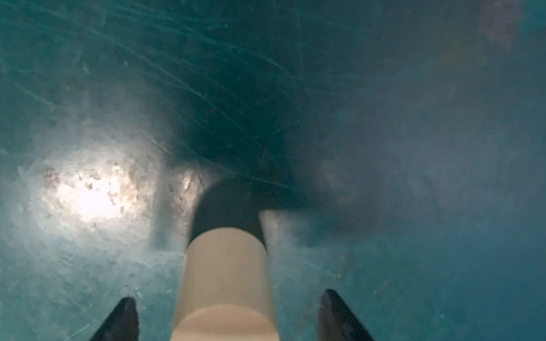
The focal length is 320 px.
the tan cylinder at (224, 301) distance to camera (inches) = 3.3
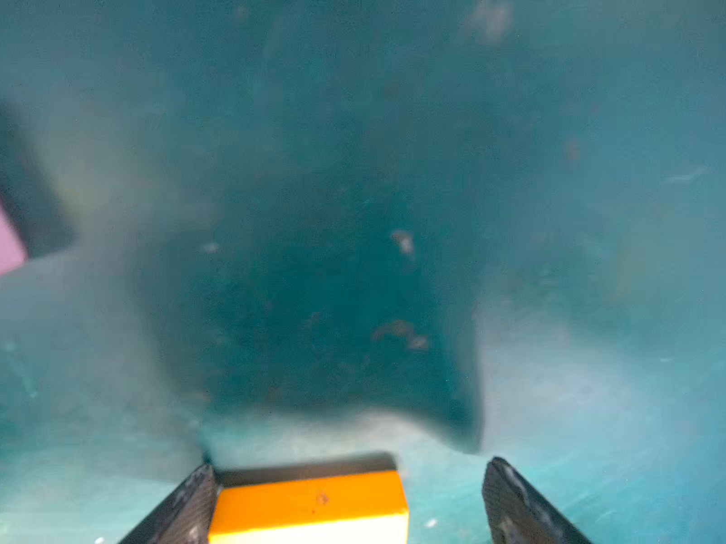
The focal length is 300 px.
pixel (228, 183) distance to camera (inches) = 2.4
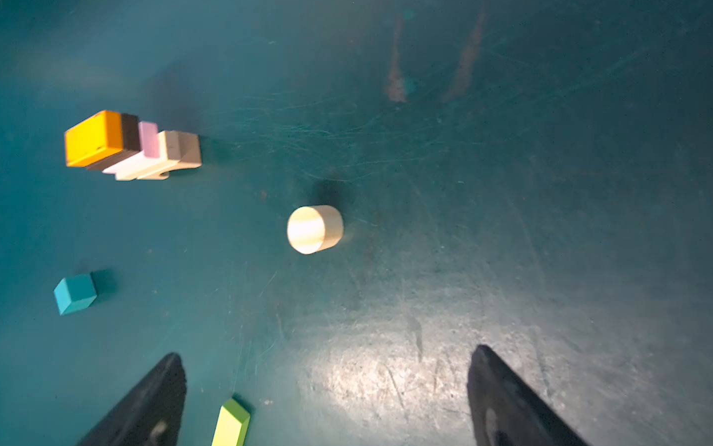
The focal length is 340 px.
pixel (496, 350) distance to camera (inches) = 8.8
